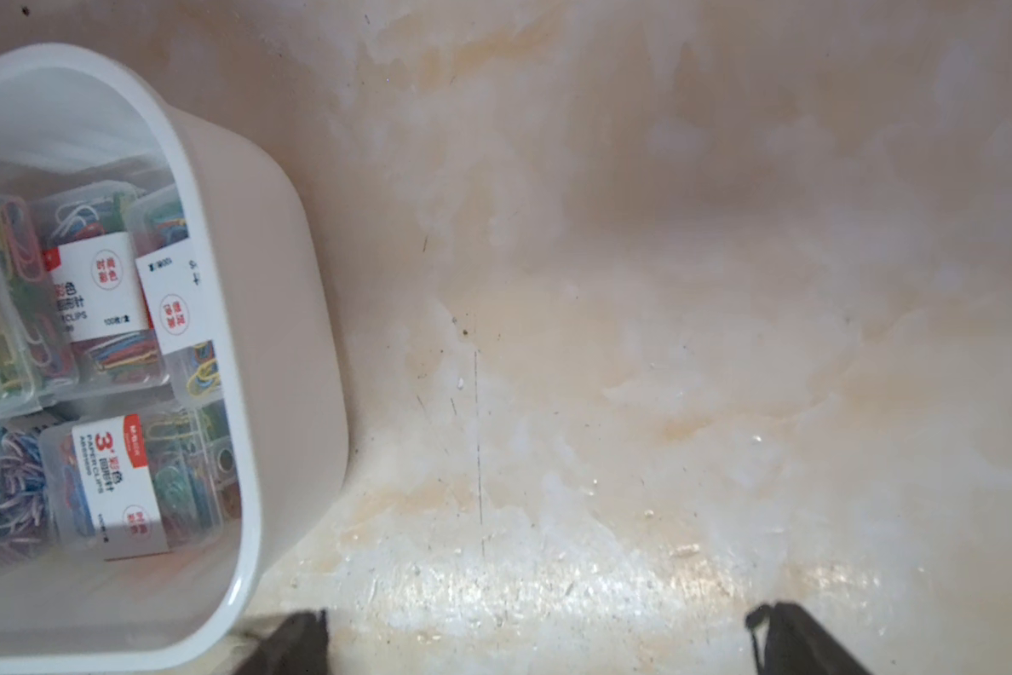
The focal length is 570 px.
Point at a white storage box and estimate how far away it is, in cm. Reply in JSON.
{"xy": [47, 113], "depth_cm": 17.6}
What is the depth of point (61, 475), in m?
0.22
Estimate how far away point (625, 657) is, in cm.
20.0
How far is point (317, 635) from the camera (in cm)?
9.5
